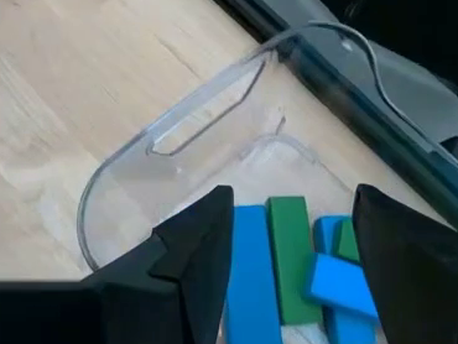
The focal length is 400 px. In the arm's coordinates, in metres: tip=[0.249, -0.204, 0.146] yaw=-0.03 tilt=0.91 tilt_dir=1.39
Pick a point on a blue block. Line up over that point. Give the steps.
Blue block: pixel (251, 321)
Where the gripper would land: (231, 289)
Error right in the picture ≈ 0.010 m
Error up in the picture ≈ -0.019 m
Picture right, in the arm's axes = (cos(yaw), sin(yaw)) = (cos(-0.03), sin(-0.03)) = (1.000, -0.030)
Picture up, in the arm's axes = (-sin(yaw), cos(yaw)) = (0.030, 1.000)
Move = error right × picture right + error up × picture up = 0.010 × (1.000, -0.030) + (-0.019) × (0.030, 1.000) = (0.009, -0.019) m
New position = tip + move = (0.249, -0.204) + (0.009, -0.019) = (0.258, -0.223) m
Distance to move = √(0.009² + (-0.019)²) = 0.021 m
Already lined up (within 0.02 m)? 0.021 ≥ 0.02, so no
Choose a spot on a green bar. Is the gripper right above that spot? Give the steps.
Green bar: pixel (287, 213)
Where the gripper would land: (231, 289)
Error right in the picture ≈ 0.031 m
Error up in the picture ≈ 0.043 m
Picture right, in the arm's axes = (cos(yaw), sin(yaw)) = (cos(-0.03), sin(-0.03)) = (1.000, -0.030)
Picture up, in the arm's axes = (-sin(yaw), cos(yaw)) = (0.030, 1.000)
Move = error right × picture right + error up × picture up = 0.031 × (1.000, -0.030) + 0.043 × (0.030, 1.000) = (0.032, 0.042) m
New position = tip + move = (0.249, -0.204) + (0.032, 0.042) = (0.281, -0.162) m
Distance to move = √(0.032² + 0.042²) = 0.053 m
Lined up (within 0.02 m)? 0.053 ≥ 0.02, so no
